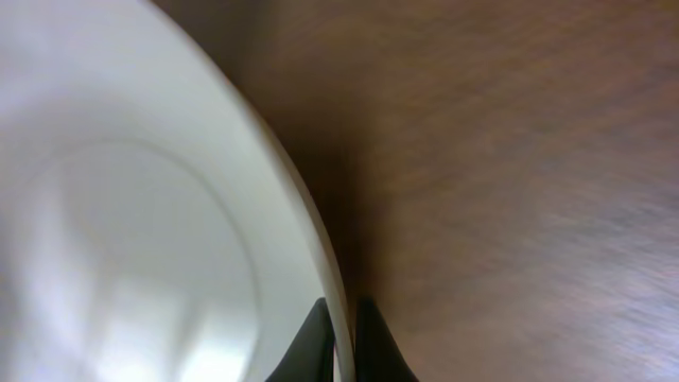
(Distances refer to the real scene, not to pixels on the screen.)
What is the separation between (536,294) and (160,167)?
0.139 metres

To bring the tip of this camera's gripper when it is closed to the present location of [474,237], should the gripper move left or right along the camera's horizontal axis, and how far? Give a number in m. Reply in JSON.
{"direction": "right", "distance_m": 0.039}

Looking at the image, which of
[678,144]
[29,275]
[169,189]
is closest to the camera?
[678,144]

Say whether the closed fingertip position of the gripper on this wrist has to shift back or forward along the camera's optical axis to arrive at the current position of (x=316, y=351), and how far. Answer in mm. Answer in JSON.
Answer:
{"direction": "back", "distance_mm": 28}

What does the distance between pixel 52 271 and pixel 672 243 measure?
0.229m

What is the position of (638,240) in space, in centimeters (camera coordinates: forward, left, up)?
(8.5, -7.6, -1.3)

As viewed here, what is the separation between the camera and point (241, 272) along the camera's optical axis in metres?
0.135

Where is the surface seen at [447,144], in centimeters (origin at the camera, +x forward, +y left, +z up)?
(9.4, -3.0, 1.2)

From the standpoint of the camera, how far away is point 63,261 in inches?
6.20

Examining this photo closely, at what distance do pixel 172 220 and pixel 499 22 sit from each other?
5.26 inches

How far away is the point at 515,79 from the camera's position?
8.8cm

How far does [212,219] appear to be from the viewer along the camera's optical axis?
0.136m

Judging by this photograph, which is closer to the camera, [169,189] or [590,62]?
[590,62]

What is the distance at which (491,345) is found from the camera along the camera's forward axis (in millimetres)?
97

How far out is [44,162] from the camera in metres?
0.154

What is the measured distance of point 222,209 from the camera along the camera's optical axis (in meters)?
0.134

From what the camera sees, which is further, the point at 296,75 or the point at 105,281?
the point at 105,281

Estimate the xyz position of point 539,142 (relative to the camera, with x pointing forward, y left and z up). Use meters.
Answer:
(0.089, -0.053, 0.012)

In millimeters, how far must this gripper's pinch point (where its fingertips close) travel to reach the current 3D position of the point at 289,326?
45

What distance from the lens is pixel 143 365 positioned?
0.153m

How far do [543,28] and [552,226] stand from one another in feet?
0.166

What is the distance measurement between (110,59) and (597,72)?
0.163 meters

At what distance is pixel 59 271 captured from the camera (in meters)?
0.158

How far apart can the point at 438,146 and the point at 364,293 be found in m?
0.049

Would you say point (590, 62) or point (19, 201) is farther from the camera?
point (19, 201)

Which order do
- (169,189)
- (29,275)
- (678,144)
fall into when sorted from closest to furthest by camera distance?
(678,144), (169,189), (29,275)

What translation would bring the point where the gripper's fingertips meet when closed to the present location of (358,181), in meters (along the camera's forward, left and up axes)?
(0.007, -0.007, 0.037)
